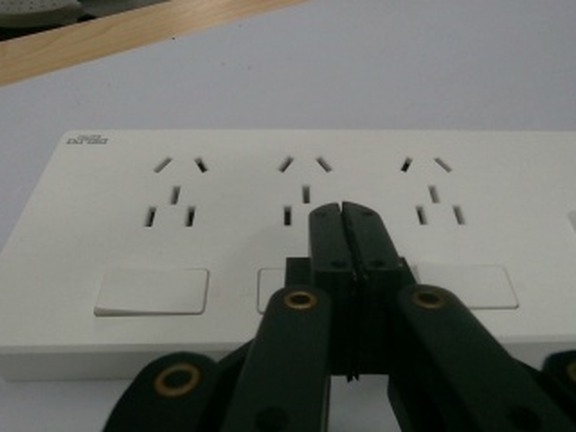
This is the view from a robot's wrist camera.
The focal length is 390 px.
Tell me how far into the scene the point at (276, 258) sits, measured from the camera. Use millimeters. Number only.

116

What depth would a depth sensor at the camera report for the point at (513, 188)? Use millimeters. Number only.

134

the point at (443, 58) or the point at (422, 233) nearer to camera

point at (422, 233)

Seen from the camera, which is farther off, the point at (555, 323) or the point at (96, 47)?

point at (96, 47)

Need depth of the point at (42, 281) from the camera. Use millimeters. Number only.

111

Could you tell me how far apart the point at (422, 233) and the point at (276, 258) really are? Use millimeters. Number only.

47

